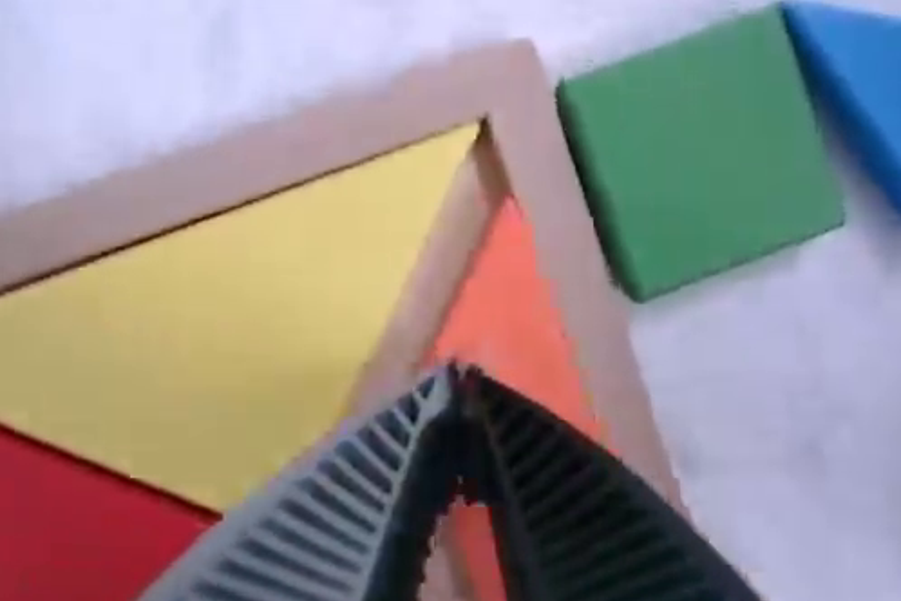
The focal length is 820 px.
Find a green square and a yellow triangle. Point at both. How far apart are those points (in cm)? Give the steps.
Green square: pixel (706, 172), depth: about 11.9 cm
Yellow triangle: pixel (187, 359), depth: about 11.7 cm
Difference across the image: about 7.9 cm
Depth difference = 11.9 - 11.7 = 0.2 cm
Straight-line distance = sqrt(difference across the image^2 + depth difference^2) = sqrt(7.9^2 + 0.2^2) = 7.9 cm
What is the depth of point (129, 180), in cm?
11.5
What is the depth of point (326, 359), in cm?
11.9
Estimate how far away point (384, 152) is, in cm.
11.7
